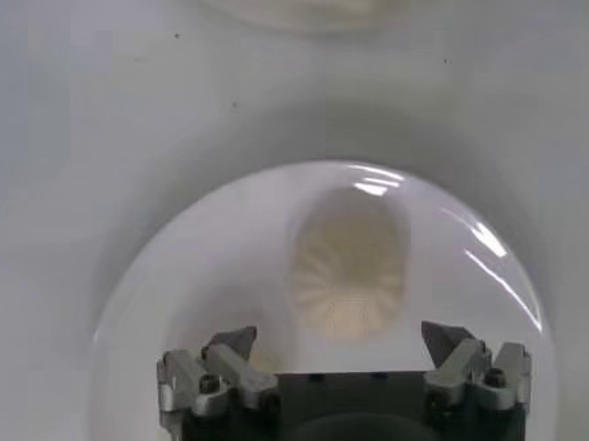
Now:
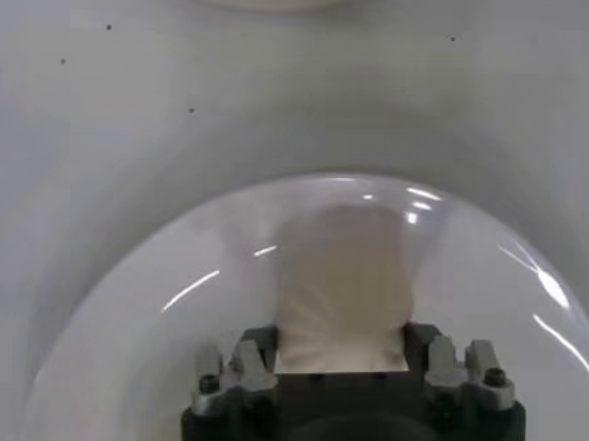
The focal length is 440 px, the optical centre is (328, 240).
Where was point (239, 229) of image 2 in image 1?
[267, 200]
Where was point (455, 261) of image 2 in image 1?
[434, 238]
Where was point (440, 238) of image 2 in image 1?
[424, 219]
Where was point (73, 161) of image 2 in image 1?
[140, 138]
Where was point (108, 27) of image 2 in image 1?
[176, 35]
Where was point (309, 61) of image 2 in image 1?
[330, 72]
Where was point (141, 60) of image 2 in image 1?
[198, 63]
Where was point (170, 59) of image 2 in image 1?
[221, 63]
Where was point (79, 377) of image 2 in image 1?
[136, 305]
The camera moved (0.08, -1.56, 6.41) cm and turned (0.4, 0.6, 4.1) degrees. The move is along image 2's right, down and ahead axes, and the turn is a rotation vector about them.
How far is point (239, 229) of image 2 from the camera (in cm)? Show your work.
Match in image 1: (267, 200)
Lens distortion: small
With the camera's turn undone = (267, 200) rotated by (-0.4, -0.6, -4.1) degrees = (260, 208)
Disparity in x = 260 − 239 = 21 px
Pixels from centre = 260 − 328 = -68 px
Depth = (focal length × move right − pixels from centre × move ahead) ÷ disparity = (440 × 0.08 − (-68) × 6.41) ÷ 21 = (35.2 − (-435.88)) ÷ 21 = 471.08 ÷ 21 = 22.4 cm
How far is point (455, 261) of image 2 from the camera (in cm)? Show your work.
Match in image 1: (434, 238)
Lens distortion: small
With the camera's turn undone = (434, 238) rotated by (-0.4, -0.6, -4.1) degrees = (429, 234)
Disparity in y = 234 − 261 = -27 px
Pixels from centre = 234 − 240 = -6 px
Depth = (focal length × move down − pixels from centre × move ahead) ÷ disparity = (440 × (-1.56) − (-6) × 6.41) ÷ (-27) = (-686.4 − (-38.46)) ÷ (-27) = -647.94 ÷ (-27) = 24.0 cm
